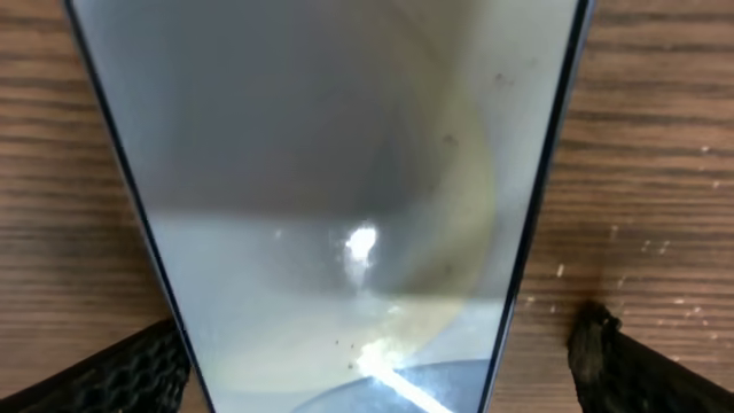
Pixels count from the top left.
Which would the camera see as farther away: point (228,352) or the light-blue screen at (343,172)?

point (228,352)

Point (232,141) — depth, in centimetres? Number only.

6.4

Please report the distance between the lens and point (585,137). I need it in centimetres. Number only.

7.0

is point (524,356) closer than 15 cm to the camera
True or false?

True

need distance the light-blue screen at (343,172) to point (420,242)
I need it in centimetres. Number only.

2.1

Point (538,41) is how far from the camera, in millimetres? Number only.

57

